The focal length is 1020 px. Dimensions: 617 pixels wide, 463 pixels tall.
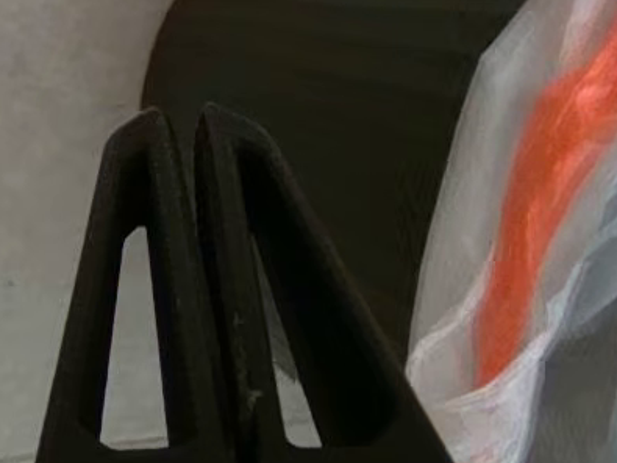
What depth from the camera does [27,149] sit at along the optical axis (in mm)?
361

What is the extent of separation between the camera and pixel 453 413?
0.152 metres

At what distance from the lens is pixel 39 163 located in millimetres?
365

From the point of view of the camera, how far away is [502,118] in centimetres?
14.9

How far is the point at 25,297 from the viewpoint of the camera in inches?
14.77

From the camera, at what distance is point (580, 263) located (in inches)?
5.75

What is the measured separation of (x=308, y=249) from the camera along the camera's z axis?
0.105 metres

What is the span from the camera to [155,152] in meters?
0.116

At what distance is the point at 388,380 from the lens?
0.305 feet
